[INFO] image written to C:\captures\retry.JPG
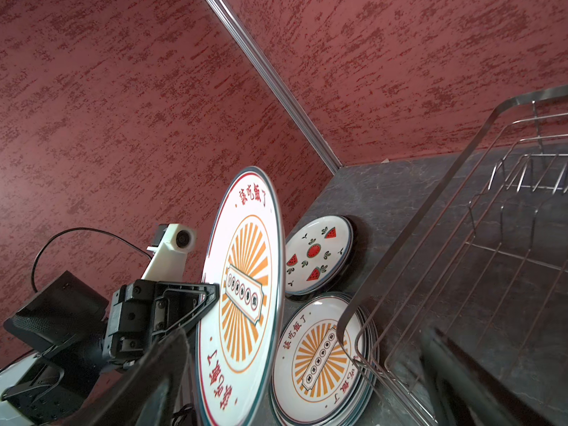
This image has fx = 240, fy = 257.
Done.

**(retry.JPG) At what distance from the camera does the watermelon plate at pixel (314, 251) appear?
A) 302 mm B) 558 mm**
B

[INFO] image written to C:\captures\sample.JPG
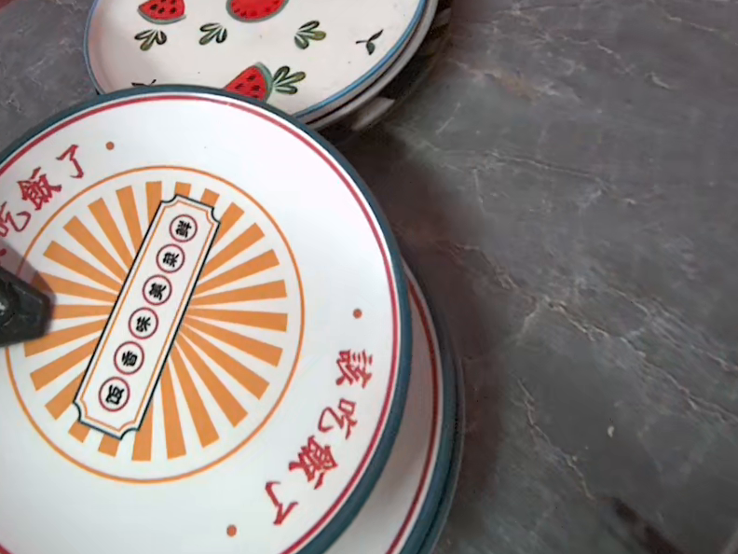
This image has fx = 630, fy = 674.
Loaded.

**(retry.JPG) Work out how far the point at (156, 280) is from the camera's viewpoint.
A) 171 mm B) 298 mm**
B

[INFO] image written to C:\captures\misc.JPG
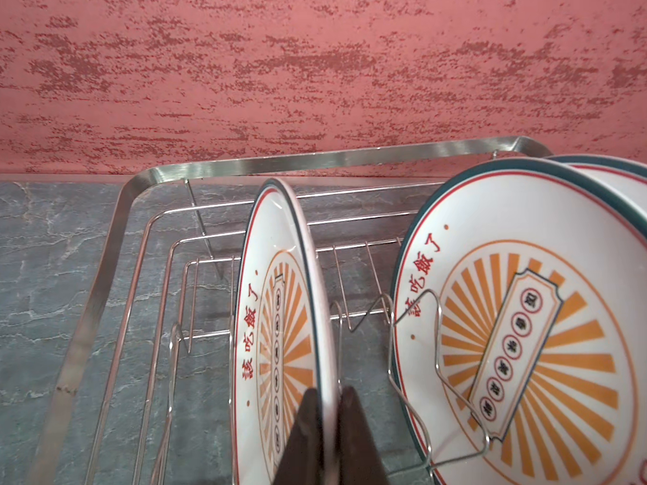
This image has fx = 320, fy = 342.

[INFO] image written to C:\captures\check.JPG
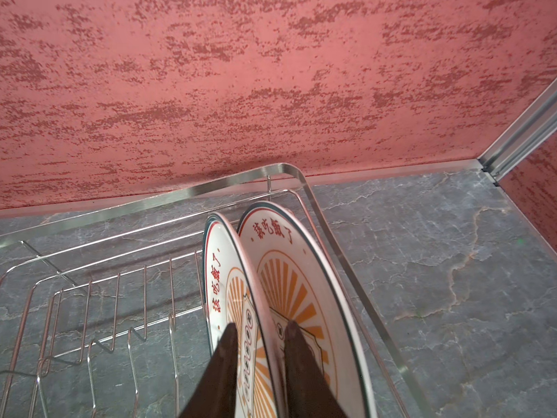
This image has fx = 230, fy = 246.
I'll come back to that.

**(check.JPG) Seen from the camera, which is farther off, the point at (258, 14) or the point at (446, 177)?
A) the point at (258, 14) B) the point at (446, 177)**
B

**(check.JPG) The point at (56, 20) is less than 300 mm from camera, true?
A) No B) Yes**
B

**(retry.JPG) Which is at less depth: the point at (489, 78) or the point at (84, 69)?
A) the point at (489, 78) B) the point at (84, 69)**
A

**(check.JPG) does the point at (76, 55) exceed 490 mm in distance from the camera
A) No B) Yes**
A

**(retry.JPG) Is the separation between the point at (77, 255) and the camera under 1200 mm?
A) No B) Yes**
B

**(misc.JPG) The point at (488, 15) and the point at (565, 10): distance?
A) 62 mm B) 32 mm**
A

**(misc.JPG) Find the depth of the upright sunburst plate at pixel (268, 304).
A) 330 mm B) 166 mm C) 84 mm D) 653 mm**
B

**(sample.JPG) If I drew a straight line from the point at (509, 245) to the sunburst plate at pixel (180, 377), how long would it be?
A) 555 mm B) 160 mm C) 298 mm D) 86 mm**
B

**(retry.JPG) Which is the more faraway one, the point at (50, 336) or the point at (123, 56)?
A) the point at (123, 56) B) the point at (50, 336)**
A

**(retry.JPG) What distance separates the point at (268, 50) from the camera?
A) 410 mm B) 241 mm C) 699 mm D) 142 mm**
C

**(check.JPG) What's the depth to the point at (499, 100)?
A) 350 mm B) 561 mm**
A

